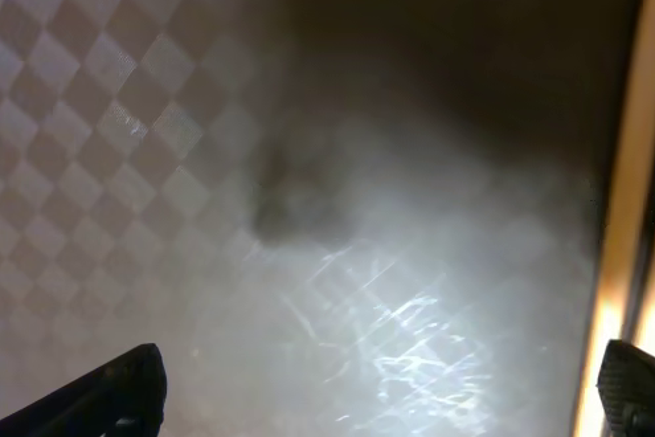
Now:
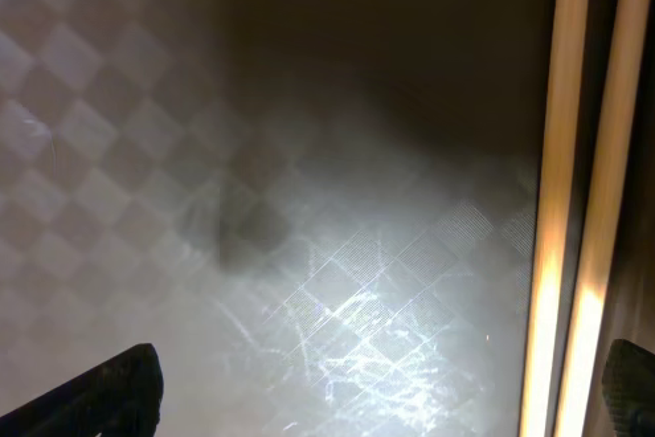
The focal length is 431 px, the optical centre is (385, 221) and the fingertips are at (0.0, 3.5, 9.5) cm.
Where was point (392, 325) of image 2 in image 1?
[449, 329]
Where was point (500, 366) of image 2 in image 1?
[556, 378]
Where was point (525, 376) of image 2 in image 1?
[581, 391]
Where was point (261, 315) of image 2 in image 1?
[323, 311]
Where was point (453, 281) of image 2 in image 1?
[513, 291]
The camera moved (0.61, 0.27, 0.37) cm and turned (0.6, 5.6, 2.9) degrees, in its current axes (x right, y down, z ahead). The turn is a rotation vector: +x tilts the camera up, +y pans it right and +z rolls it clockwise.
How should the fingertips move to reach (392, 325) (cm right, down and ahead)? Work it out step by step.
Match in image 1: (449, 329)
Lens distortion: small
With the camera's turn undone = (449, 329) rotated by (-0.6, -5.6, -2.9) degrees = (412, 330)
Shift in x = 412 − 392 = 20 px
Pixels from centre = 412 − 385 = 27 px
Depth = (focal length × move right − pixels from centre × move ahead) / shift = (431 × 0.61 − 27 × 0.37) / 20 = (262.91 − 9.99) / 20 = 252.92 / 20 = 12.6 cm
Right of the camera = (x − centre x) × depth / focal length = (392 − 385) × 12.6 / 431 = 0.2 cm
Down from the camera = (y − centre y) × depth / focal length = (325 − 221) × 12.6 / 431 = 3.0 cm
From the fingertips = (right, down, depth) − fingertips = (0.2, 3.0, 12.6) − (0.0, 3.5, 9.5) = (0.2, -0.5, 3.1) cm
Between the fingers? no
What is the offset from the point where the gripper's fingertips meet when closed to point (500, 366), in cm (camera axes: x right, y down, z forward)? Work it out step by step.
Match in image 1: (556, 378)
Lens distortion: small
With the camera's turn undone = (556, 378) rotated by (-0.6, -5.6, -2.9) degrees = (517, 370)
Shift in x = 517 − 500 = 17 px
Pixels from centre = 517 − 385 = 132 px
Depth = (focal length × move right − pixels from centre × move ahead) / shift = (431 × 0.61 − 132 × 0.37) / 17 = (262.91 − 48.84) / 17 = 214.07 / 17 = 12.6 cm
Right of the camera = (x − centre x) × depth / focal length = (500 − 385) × 12.6 / 431 = 3.4 cm
Down from the camera = (y − centre y) × depth / focal length = (366 − 221) × 12.6 / 431 = 4.2 cm
From the fingertips = (right, down, depth) − fingertips = (3.4, 4.2, 12.6) − (0.0, 3.5, 9.5) = (3.4, 0.7, 3.1) cm
Between the fingers? no
